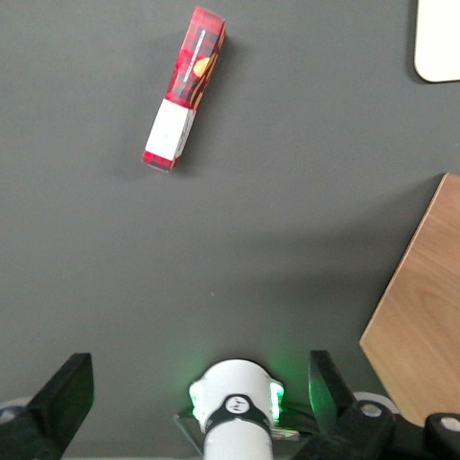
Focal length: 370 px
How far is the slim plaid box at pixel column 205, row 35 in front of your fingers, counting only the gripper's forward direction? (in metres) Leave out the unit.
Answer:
0.358
